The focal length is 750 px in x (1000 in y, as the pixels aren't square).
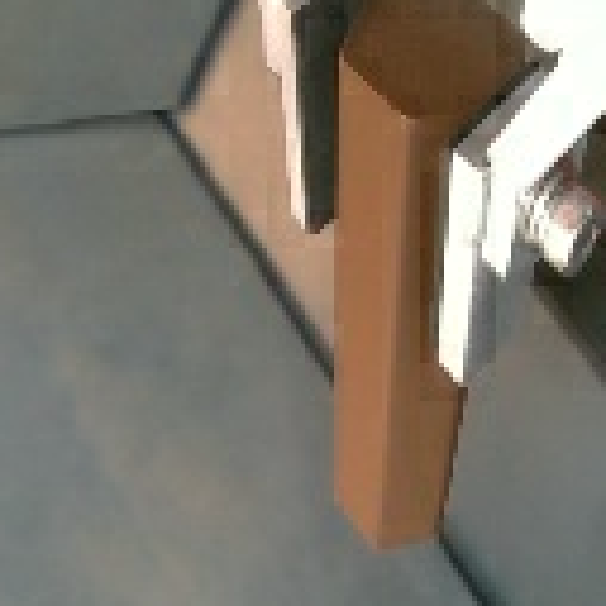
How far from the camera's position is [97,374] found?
42.9 centimetres

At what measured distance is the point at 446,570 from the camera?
0.385 m

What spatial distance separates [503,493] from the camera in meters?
0.378

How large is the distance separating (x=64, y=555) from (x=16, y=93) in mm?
212

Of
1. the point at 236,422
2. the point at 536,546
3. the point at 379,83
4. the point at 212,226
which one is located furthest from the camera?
the point at 212,226

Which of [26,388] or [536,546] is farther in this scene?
[26,388]

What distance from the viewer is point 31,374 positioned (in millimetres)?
431

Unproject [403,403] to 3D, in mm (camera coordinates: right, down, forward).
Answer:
(21, 15, 150)

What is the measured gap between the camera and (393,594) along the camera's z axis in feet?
1.255

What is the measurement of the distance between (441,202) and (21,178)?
39.9 centimetres

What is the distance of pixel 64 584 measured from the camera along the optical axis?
1.291 feet

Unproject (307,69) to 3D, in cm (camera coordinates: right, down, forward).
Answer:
(0.1, -3.1, 13.5)

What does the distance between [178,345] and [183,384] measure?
18 millimetres

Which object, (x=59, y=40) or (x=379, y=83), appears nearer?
(x=379, y=83)

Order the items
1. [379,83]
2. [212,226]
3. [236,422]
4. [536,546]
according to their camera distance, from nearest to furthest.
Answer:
[379,83], [536,546], [236,422], [212,226]

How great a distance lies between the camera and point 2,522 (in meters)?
0.405

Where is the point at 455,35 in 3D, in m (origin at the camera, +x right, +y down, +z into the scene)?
(0.027, -0.035, 0.133)

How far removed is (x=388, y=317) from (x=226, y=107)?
33.8cm

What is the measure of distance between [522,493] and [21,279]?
0.299 m

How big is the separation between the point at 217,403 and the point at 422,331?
29.1 cm

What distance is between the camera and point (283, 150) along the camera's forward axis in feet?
1.439

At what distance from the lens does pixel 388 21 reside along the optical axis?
5.36 inches

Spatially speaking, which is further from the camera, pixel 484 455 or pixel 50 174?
pixel 50 174
